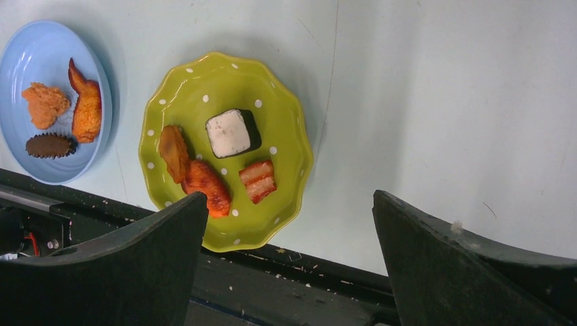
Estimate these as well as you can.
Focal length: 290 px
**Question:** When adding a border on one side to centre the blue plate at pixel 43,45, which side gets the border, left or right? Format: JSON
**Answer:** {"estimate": "left"}

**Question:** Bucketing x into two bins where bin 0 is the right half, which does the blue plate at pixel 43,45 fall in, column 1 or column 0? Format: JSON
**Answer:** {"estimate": "column 1"}

